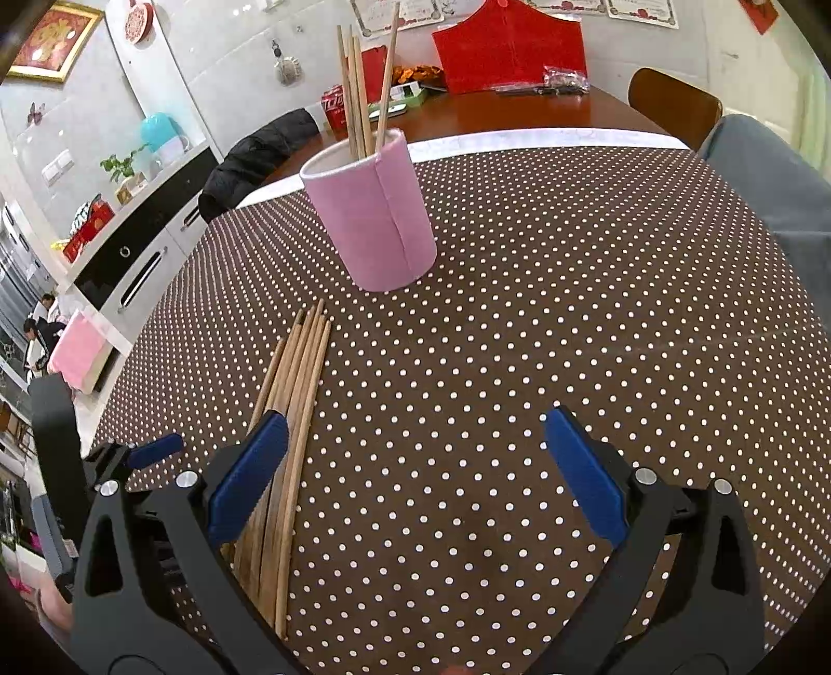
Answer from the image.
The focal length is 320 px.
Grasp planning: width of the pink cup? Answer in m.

0.075 metres

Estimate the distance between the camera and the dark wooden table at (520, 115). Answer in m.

0.486 metres

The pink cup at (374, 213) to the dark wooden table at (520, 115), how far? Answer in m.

0.475 metres

